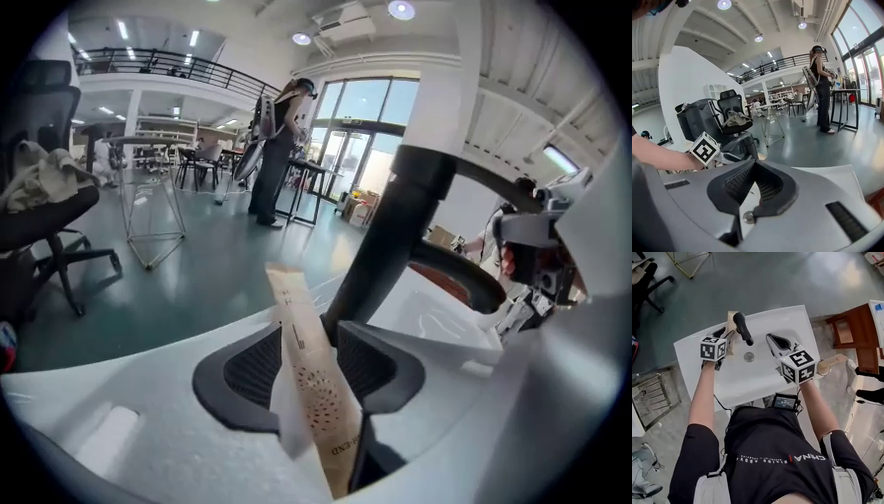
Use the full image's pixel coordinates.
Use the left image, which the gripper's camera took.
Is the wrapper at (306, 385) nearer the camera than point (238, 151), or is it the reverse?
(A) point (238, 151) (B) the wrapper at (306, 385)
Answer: (B)
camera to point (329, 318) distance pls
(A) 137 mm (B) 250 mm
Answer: (A)
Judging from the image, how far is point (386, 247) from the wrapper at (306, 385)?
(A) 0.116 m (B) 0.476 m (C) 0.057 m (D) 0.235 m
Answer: (A)
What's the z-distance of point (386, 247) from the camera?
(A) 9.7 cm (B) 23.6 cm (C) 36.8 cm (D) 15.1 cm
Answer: (A)
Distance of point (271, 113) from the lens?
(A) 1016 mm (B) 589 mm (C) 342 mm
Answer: (A)
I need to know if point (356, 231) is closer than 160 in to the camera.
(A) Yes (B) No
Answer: (A)
